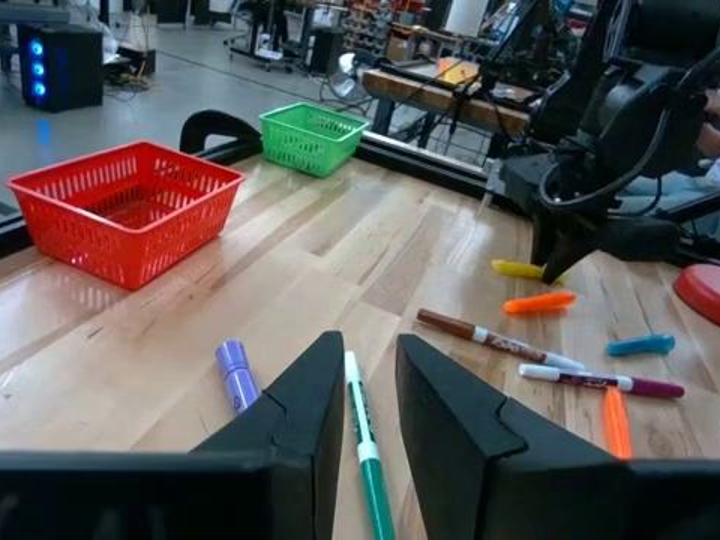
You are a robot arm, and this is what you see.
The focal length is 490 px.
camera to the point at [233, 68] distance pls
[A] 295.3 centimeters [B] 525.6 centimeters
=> B
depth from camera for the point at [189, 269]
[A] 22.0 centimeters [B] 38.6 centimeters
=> B
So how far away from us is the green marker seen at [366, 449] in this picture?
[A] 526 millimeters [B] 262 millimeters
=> B
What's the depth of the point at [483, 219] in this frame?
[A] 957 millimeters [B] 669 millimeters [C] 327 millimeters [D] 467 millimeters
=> B
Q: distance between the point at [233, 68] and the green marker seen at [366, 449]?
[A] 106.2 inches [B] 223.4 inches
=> B
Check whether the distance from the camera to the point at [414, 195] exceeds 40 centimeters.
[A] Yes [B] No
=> A
